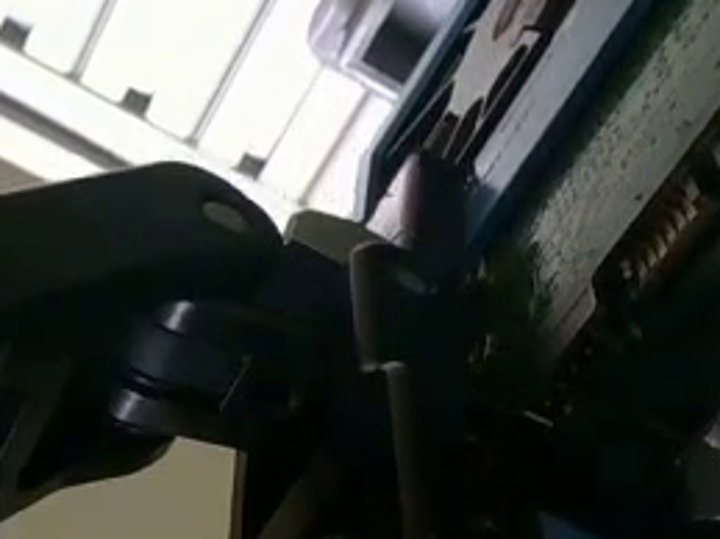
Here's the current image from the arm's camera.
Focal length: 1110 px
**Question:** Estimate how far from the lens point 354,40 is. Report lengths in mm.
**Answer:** Approximately 322 millimeters

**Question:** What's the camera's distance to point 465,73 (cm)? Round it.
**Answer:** Approximately 18 centimeters

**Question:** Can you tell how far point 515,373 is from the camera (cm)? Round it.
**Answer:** Approximately 12 centimeters

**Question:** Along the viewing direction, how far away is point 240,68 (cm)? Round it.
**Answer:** Approximately 34 centimeters

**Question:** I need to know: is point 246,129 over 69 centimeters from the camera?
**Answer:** No

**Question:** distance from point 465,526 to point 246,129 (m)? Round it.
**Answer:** Approximately 0.28 meters

